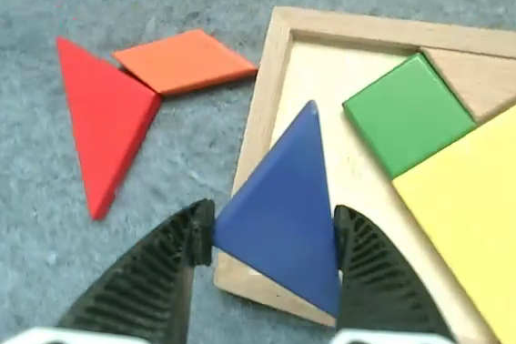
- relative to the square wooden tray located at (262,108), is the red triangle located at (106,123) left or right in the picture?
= left
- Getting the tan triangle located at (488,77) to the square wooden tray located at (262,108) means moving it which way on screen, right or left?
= left
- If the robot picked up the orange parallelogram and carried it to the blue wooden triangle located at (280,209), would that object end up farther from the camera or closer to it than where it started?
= closer
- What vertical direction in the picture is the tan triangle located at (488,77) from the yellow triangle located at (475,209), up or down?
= up
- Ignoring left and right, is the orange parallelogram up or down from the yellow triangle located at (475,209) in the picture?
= up
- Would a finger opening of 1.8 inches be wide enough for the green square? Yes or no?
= yes
